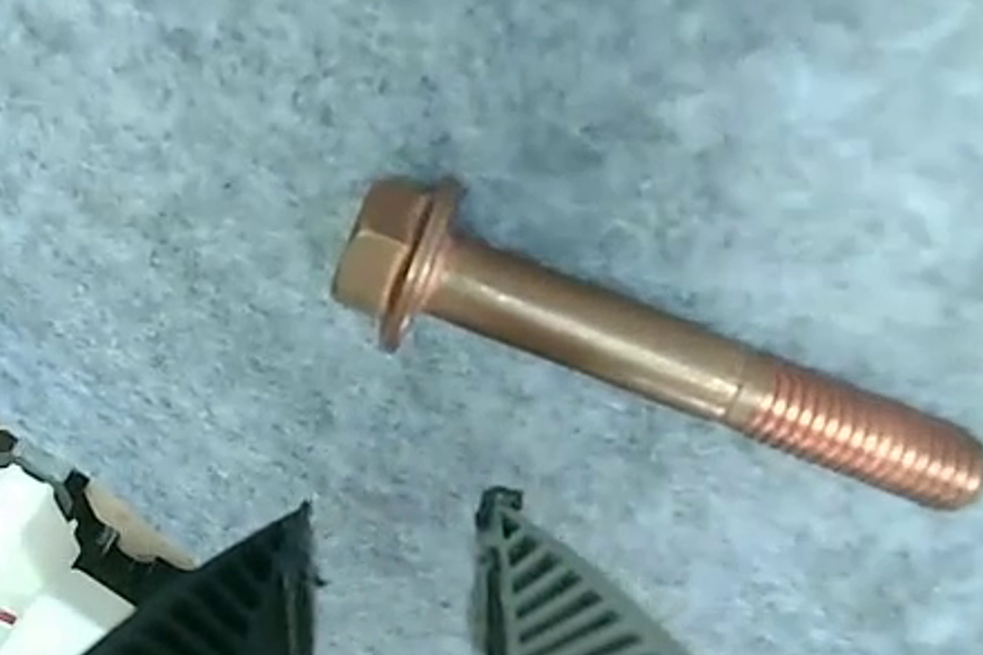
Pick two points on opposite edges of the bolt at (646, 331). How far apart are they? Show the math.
True span ≈ 6.9 cm
Endpoints: (347, 245), (925, 412)
Span in the image = √((925 − 347)² + (412 − 245)²) = 602 px
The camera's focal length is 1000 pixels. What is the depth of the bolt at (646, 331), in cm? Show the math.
Distance = focal length × true span / span in the image = 1000 × 6.9 / 602 = 11.5 cm
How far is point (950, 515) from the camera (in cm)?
12.3
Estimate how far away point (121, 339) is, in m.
0.163
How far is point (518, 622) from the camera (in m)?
0.099
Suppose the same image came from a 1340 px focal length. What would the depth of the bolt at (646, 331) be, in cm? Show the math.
Distance = focal length × true span / span in the image = 1340 × 6.9 / 602 = 15.4 cm
